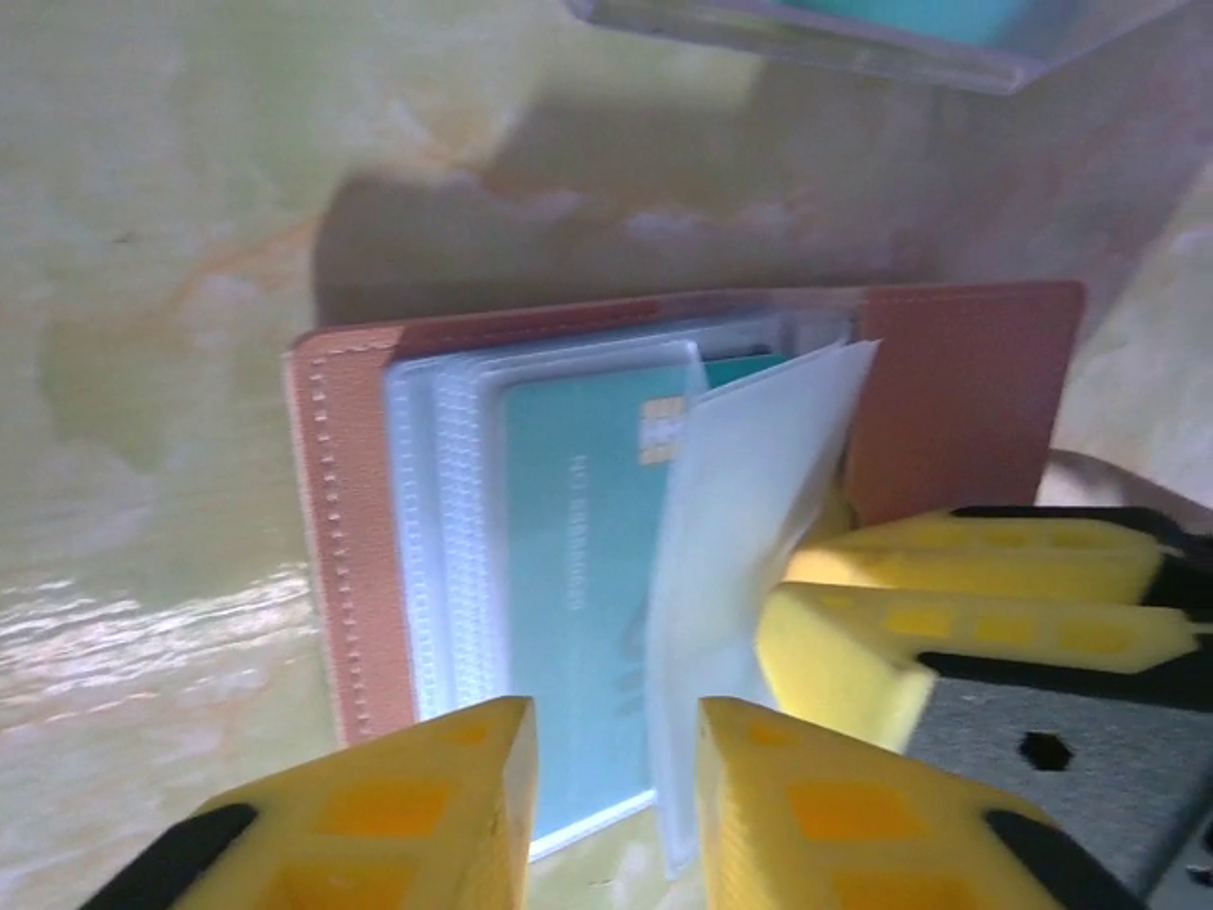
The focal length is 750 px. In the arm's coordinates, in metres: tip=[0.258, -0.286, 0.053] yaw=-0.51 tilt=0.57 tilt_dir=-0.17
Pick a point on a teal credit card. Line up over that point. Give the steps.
Teal credit card: pixel (579, 588)
Going straight down, the gripper lands at: (525, 593)
Gap right in the picture ~ 0.009 m
Gap up in the picture ~ -0.002 m
Picture right, in the arm's axes = (cos(yaw), sin(yaw)) = (cos(-0.51), sin(-0.51)) = (0.873, -0.488)
Picture up, in the arm's axes = (-sin(yaw), cos(yaw)) = (0.488, 0.873)
Move = gap right * picture right + gap up * picture up = 0.009 * (0.873, -0.488) + (-0.002) * (0.488, 0.873) = (0.007, -0.006) m
Goal = tip + move = (0.258, -0.286) + (0.007, -0.006) = (0.265, -0.292) m
Distance to move = sqrt(0.007**2 + (-0.006)**2) = 0.009 m
Lined up before the move (within 0.02 m)? 0.009 < 0.02, so yes
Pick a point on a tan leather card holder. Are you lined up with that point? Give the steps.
Tan leather card holder: pixel (967, 380)
Going straight down, the gripper lands at: (525, 593)
Gap right in the picture ~ 0.099 m
Gap up in the picture ~ 0.024 m
Picture right, in the arm's axes = (cos(yaw), sin(yaw)) = (cos(-0.51), sin(-0.51)) = (0.873, -0.488)
Picture up, in the arm's axes = (-sin(yaw), cos(yaw)) = (0.488, 0.873)
Move = gap right * picture right + gap up * picture up = 0.099 * (0.873, -0.488) + 0.024 * (0.488, 0.873) = (0.098, -0.027) m
Goal = tip + move = (0.258, -0.286) + (0.098, -0.027) = (0.356, -0.313) m
Distance to move = sqrt(0.098**2 + (-0.027)**2) = 0.102 m
Lined up (within 0.02 m)? 0.102 >= 0.02, so no
